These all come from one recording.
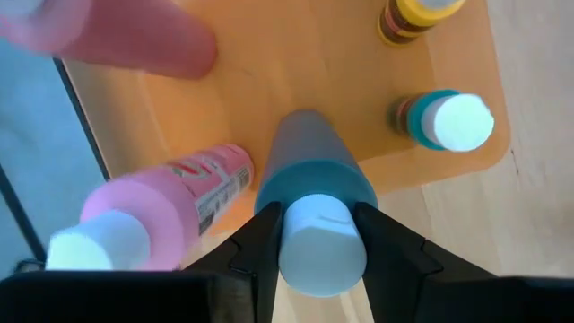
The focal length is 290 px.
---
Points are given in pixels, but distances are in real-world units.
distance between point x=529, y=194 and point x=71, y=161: 59 in.
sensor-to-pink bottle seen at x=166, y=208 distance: 5 in.
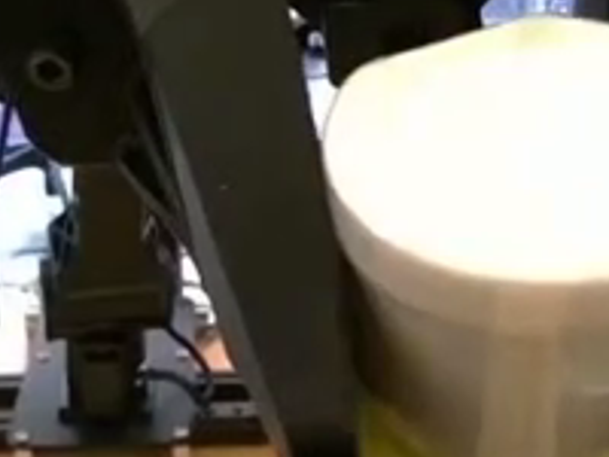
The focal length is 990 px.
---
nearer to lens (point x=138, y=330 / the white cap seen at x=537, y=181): The white cap seen at x=537, y=181.
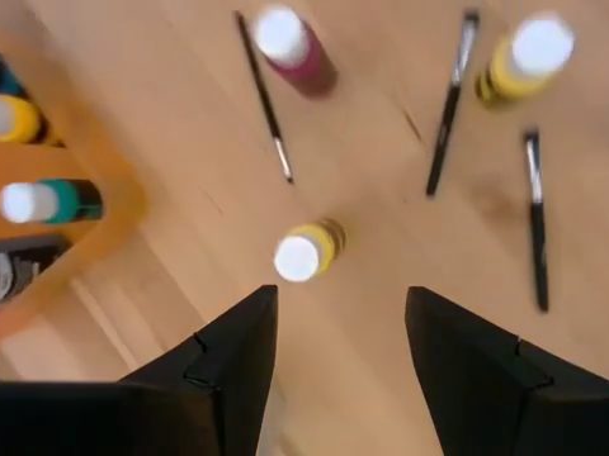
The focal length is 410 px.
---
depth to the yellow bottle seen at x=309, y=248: 9 in.
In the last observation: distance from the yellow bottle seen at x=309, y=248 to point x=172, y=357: 7 in.
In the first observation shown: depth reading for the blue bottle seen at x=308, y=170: 4 in.
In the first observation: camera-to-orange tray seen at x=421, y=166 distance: 9 in.
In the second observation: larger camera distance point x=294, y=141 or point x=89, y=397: Point x=89, y=397.
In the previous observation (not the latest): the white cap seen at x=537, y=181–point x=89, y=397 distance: 26 in.
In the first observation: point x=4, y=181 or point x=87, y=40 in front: Point x=87, y=40.
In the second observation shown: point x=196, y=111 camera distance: 3 in.
